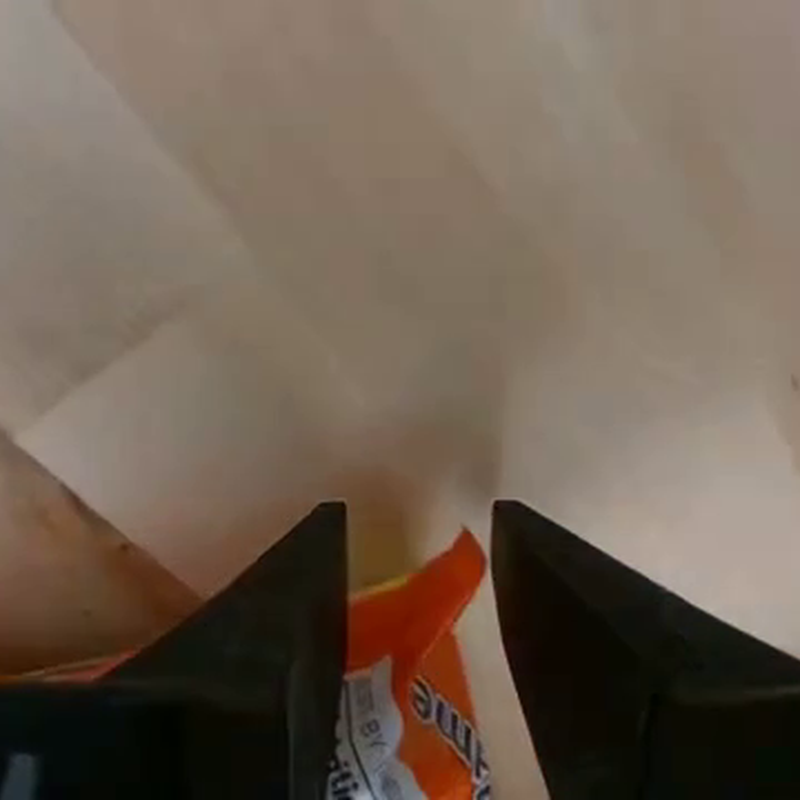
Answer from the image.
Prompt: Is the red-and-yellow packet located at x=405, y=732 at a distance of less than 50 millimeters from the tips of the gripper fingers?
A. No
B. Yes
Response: B. Yes

